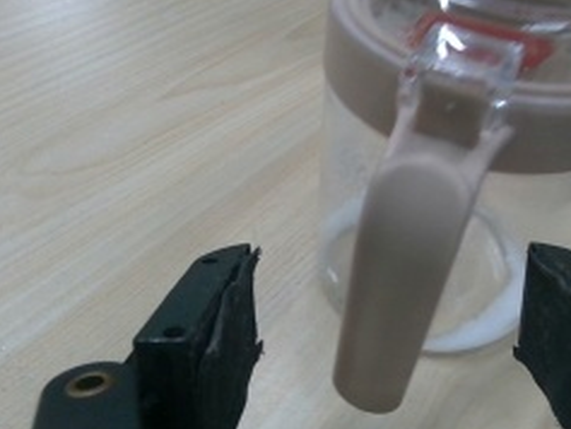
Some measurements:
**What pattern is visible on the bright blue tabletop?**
The tabletop is pale beige, with a wood-grain pattern.

**The jug at (511, 109) — depth? Measure in millimeters. Leave out the unit.**
93

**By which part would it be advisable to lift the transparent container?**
By its beige handle.

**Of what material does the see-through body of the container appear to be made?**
Glass or clear plastic.

